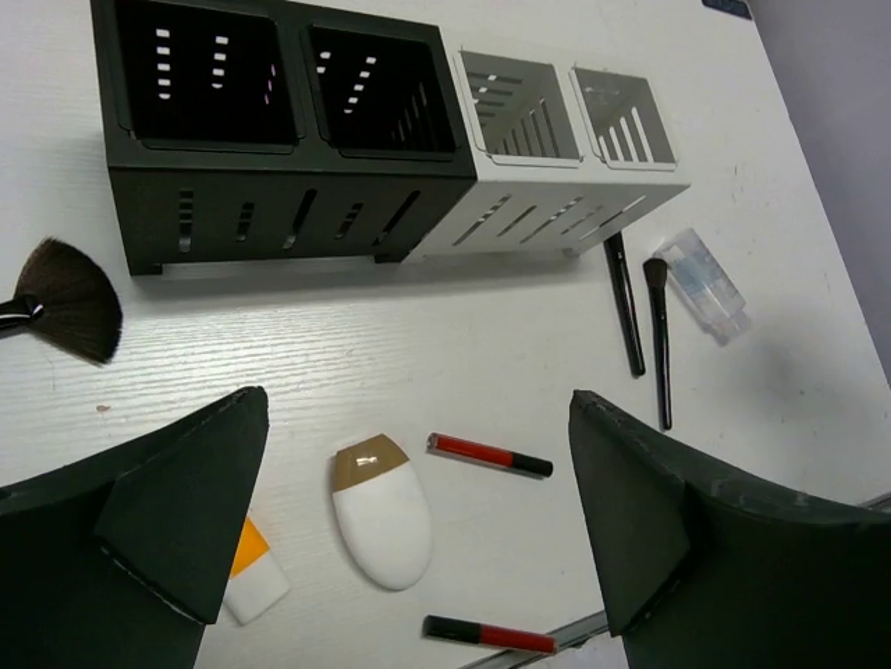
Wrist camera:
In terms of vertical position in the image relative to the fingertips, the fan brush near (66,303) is further up.
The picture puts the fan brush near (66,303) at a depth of 13 inches.
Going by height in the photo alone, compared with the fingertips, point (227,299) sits higher.
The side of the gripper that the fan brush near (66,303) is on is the left.
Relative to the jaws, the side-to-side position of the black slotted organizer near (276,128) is 4 inches to the left.
